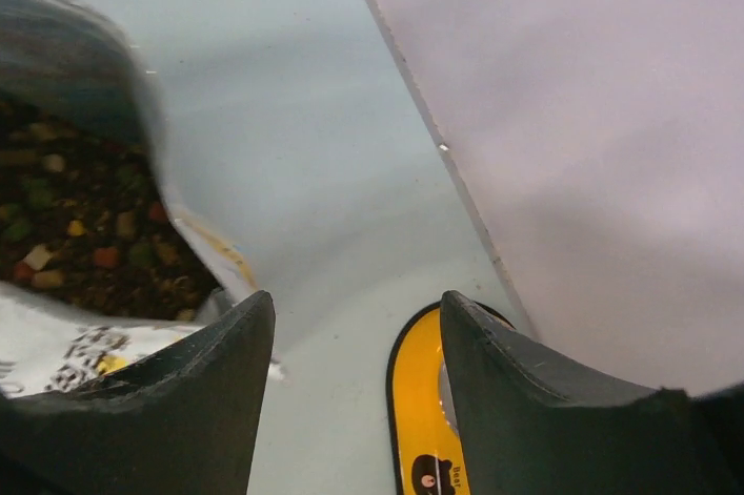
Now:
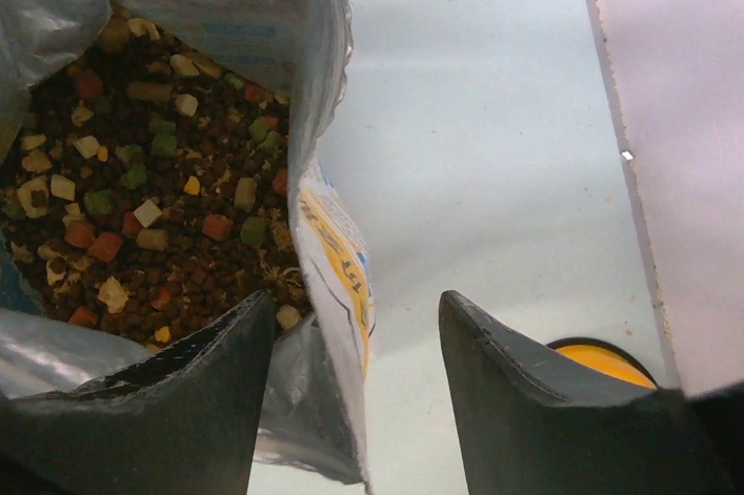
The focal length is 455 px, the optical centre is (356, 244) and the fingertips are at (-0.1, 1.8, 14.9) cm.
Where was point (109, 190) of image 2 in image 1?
out of view
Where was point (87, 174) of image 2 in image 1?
out of view
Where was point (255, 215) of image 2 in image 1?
[139, 242]
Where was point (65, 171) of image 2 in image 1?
out of view
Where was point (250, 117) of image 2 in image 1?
[115, 166]
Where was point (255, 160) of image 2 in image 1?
[127, 199]
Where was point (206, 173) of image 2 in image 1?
[86, 216]
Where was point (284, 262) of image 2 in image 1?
[173, 274]
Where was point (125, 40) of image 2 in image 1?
out of view
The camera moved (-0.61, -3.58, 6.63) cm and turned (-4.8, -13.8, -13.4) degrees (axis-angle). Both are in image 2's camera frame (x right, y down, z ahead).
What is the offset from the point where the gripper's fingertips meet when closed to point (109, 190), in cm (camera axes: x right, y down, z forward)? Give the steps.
Same point in image 1: out of view, so can't triangulate
Depth by eye ≈ 24.8 cm
Right of the camera = (x - centre x) · depth / focal length = (109 - 356) · 24.8 / 455 = -13.5 cm
Down from the camera = (y - centre y) · depth / focal length = (190 - 244) · 24.8 / 455 = -2.9 cm
Offset = (right, down, depth) - fingertips = (-13.5, -2.9, 24.8) - (-0.1, 1.8, 14.9) = (-13.4, -4.7, 9.9) cm
Is that point where the fingertips would close? no
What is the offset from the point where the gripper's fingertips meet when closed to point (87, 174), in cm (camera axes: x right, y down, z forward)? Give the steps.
Same point in image 1: out of view, so can't triangulate
Depth by eye ≈ 24.8 cm
Right of the camera = (x - centre x) · depth / focal length = (87 - 356) · 24.8 / 455 = -14.7 cm
Down from the camera = (y - centre y) · depth / focal length = (174 - 244) · 24.8 / 455 = -3.8 cm
Offset = (right, down, depth) - fingertips = (-14.7, -3.8, 24.8) - (-0.1, 1.8, 14.9) = (-14.6, -5.6, 9.9) cm
Is that point where the fingertips would close? no
